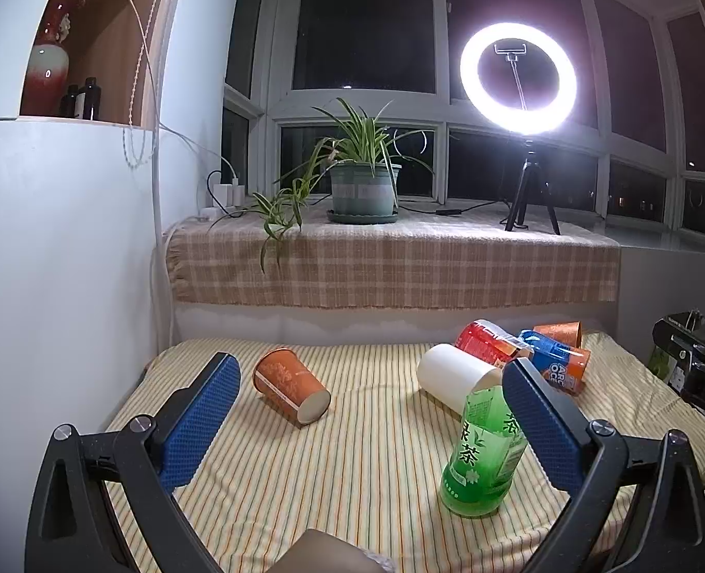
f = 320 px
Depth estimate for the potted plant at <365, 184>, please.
Approximately 578 mm.
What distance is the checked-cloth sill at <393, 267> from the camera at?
Approximately 529 mm.
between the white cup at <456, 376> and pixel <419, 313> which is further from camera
Pixel <419, 313>.
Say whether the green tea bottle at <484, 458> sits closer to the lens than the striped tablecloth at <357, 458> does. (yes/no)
Yes.
